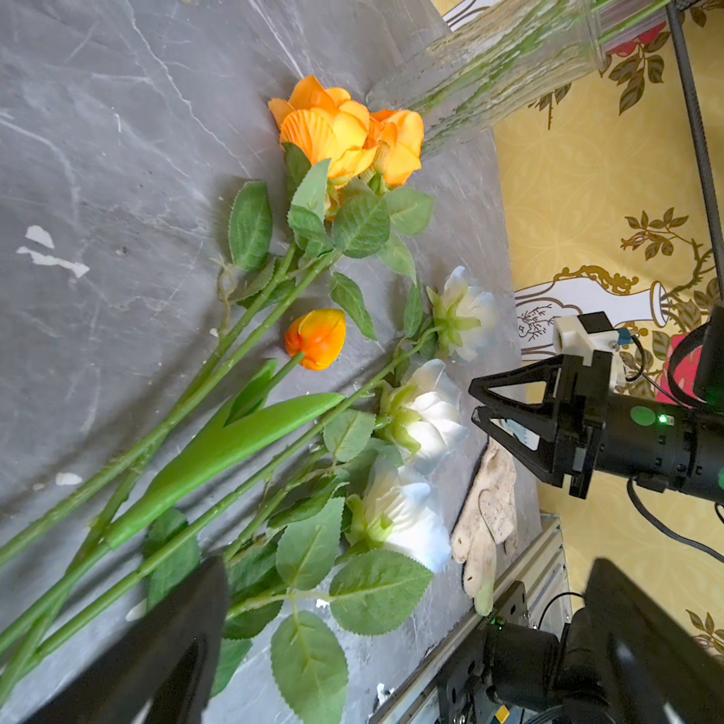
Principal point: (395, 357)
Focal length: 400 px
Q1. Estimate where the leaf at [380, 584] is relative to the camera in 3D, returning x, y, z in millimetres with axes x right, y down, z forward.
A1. (-12, 124, 231)

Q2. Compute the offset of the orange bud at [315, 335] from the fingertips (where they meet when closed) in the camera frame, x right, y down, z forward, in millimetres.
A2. (-54, -60, 159)

